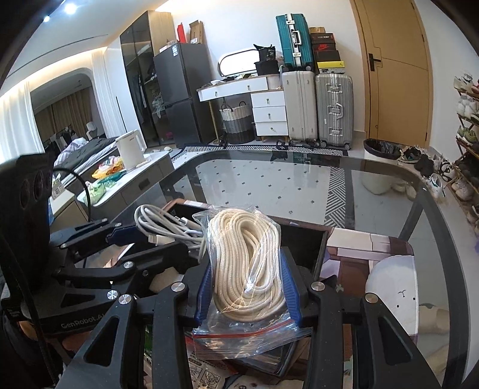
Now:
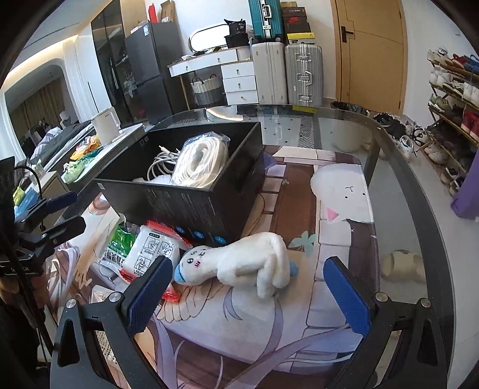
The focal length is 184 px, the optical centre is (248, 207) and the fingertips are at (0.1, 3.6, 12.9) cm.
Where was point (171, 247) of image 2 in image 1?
[216, 378]
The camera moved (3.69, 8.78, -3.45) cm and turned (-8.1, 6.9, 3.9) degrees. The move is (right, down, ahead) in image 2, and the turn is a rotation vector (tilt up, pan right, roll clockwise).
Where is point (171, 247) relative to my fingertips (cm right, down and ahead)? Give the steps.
Match in image 1: (216, 378)
Lens distortion: too large to triangulate
Depth ~ 14.5 cm
Right of the camera ~ -6.6 cm
Down from the camera ~ 3.4 cm
Offset = (right, down, depth) - fingertips = (-6.6, 3.4, 14.5) - (0.1, 3.6, 12.9) = (-6.7, -0.2, 1.6) cm
Between the fingers? no
